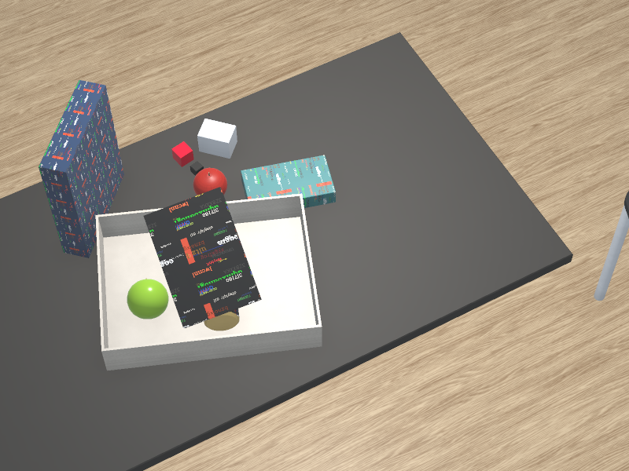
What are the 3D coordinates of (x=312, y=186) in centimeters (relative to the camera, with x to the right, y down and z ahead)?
(-0.4, -9.8, 264.8)

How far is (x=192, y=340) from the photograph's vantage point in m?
2.41

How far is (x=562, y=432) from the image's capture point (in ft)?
10.86

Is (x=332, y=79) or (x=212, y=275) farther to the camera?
(x=332, y=79)

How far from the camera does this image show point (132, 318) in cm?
252.0

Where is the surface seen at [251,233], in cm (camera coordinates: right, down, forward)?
(-12.5, -0.4, 262.6)

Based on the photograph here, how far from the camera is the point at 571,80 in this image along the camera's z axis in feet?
12.93

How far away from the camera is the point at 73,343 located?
2493 mm

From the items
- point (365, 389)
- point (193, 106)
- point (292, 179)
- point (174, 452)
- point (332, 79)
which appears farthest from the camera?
point (193, 106)

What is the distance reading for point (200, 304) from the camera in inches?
96.04

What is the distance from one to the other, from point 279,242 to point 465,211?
37.8cm

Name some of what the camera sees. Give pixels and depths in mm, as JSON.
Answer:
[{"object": "box", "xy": [292, 180], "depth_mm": 2656}, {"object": "cube", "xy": [182, 154], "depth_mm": 2700}]

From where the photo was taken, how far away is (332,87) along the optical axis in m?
2.84

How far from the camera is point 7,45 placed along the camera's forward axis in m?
4.02

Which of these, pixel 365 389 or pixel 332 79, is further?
pixel 365 389

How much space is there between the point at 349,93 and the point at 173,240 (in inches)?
23.18

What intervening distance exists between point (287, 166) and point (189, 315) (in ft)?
1.34

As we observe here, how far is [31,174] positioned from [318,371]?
1.58 m
